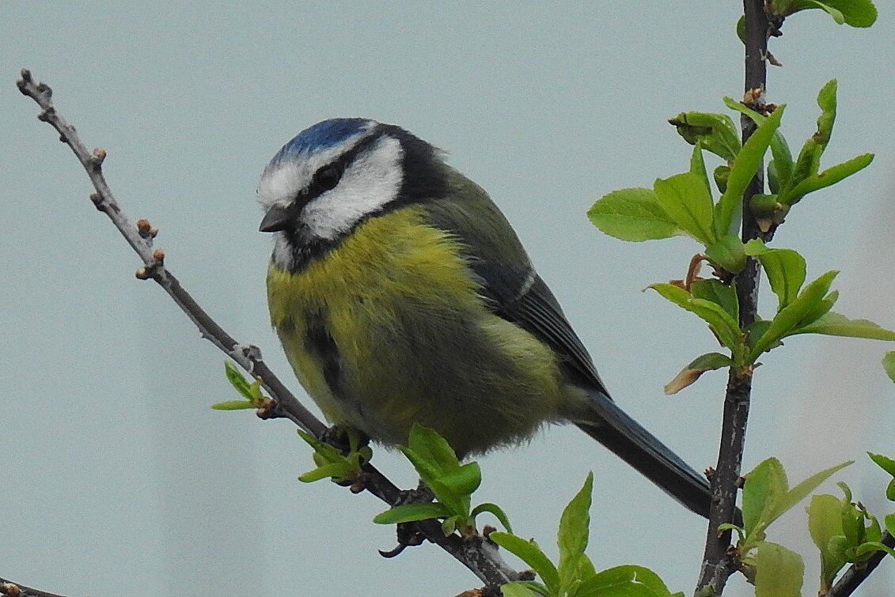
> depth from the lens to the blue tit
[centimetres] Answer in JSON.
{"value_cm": 33.1}
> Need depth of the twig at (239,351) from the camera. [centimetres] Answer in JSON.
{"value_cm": 28.3}
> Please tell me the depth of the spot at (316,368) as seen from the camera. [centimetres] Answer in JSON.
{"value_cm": 33.4}
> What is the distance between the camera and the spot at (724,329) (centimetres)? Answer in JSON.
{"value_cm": 23.5}
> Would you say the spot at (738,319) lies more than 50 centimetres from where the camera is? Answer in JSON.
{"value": false}
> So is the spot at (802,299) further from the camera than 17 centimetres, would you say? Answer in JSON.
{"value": true}
